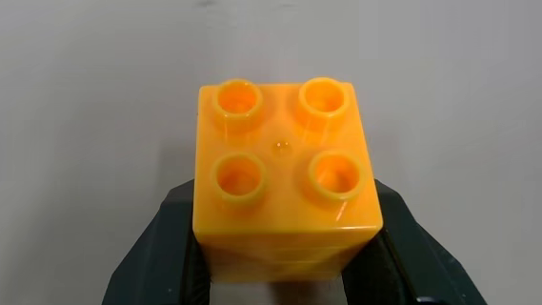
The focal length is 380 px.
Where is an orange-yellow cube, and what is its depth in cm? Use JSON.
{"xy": [287, 209], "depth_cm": 6.7}
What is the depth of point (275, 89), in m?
0.081
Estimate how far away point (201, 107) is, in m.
0.079
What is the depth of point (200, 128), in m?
0.077
